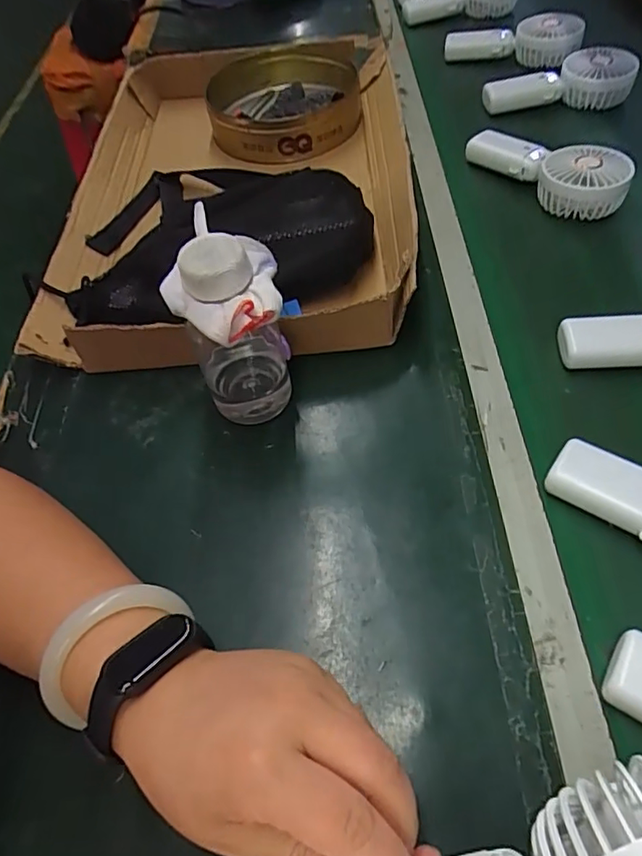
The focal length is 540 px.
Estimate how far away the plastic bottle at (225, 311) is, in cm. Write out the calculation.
Opposite edges: (193, 207), (288, 401)
True size ≈ 15.6 cm
Size in the image = √((288 - 193)² + (401 - 207)²) = 216 px
Distance from the camera = focal length · true size / size in the image = 540 · 15.6 / 216 = 39.0 cm
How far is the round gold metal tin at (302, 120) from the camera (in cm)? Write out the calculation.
Opposite edges: (206, 106), (362, 106)
True size ≈ 19.9 cm
Size in the image = 362 - 206 = 156 px
Distance from the camera = focal length · true size / size in the image = 540 · 19.9 / 156 = 68.9 cm
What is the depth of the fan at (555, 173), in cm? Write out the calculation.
Opposite edges: (464, 155), (633, 178)
True size ≈ 19.0 cm
Size in the image = √((633 - 464)² + (178 - 155)²) = 171 px
Distance from the camera = focal length · true size / size in the image = 540 · 19.0 / 171 = 60.0 cm
